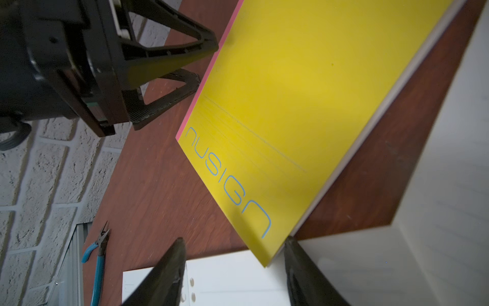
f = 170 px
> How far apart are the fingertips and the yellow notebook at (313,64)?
approx 106 mm
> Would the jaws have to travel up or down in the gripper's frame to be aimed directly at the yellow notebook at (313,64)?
up
